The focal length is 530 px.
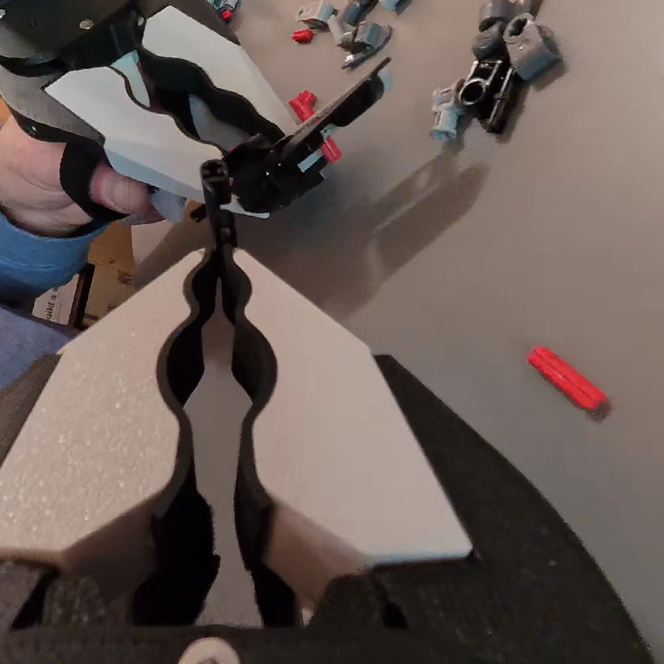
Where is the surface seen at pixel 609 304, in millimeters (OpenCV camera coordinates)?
(51, -6, 119)

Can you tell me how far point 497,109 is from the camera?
0.146 meters

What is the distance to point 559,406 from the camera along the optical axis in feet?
0.397

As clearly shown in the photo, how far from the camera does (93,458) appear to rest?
0.230 ft

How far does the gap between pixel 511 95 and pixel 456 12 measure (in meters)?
0.047

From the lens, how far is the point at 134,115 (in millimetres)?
181

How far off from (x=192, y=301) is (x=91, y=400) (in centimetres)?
3.3

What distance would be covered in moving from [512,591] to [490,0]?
0.149 m

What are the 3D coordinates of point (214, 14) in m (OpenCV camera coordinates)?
(-0.050, -0.132, 0.208)

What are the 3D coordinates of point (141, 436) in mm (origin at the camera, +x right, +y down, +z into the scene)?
(-29, 15, 75)

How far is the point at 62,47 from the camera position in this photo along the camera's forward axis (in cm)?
19.0

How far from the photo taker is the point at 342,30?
0.223 meters

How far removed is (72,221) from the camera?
296 mm

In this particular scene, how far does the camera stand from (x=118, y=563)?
0.065 meters

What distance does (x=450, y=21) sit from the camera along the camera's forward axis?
17.6cm
